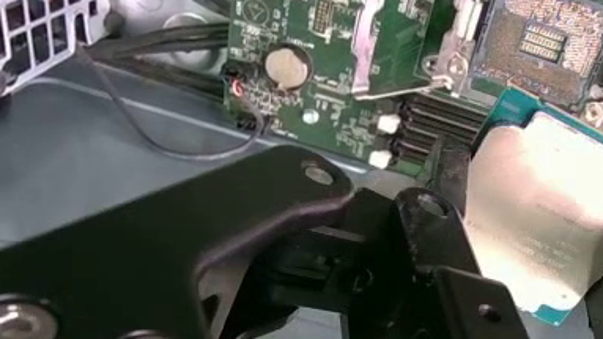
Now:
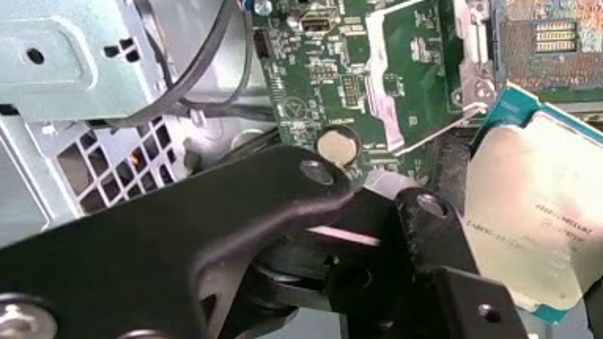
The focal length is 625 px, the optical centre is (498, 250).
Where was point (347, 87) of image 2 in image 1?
[319, 11]
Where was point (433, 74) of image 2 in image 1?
[412, 32]
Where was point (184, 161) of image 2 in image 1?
[105, 19]
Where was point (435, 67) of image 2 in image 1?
[417, 25]
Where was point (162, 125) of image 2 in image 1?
out of view
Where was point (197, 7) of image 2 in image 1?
out of view
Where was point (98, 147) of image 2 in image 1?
out of view
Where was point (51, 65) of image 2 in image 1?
out of view
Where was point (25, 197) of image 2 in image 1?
out of view
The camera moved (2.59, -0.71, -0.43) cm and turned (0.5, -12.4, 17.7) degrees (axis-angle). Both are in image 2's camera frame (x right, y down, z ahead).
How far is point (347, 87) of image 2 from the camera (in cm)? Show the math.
In image 1: (319, 11)
Lens distortion: small
With the camera's turn undone = (319, 11) rotated by (-0.5, 12.4, -17.7) degrees = (398, 71)
Parallax in x = 398 − 347 = 51 px
Pixels from centre = 398 − 498 = -100 px
Depth = (focal length × move right − pixels from centre × move ahead) ÷ parallax = (625 × 2.59 − (-100) × (-0.43)) ÷ 51 = (1618.75 − 43) ÷ 51 = 1575.75 ÷ 51 = 30.9 cm
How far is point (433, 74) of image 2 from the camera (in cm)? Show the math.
In image 1: (412, 32)
Lens distortion: small
With the camera's turn undone = (412, 32) rotated by (-0.5, 12.4, -17.7) degrees = (486, 57)
Parallax in x = 486 − 433 = 53 px
Pixels from centre = 486 − 498 = -12 px
Depth = (focal length × move right − pixels from centre × move ahead) ÷ parallax = (625 × 2.59 − (-12) × (-0.43)) ÷ 53 = (1618.75 − 5.16) ÷ 53 = 1613.59 ÷ 53 = 30.4 cm
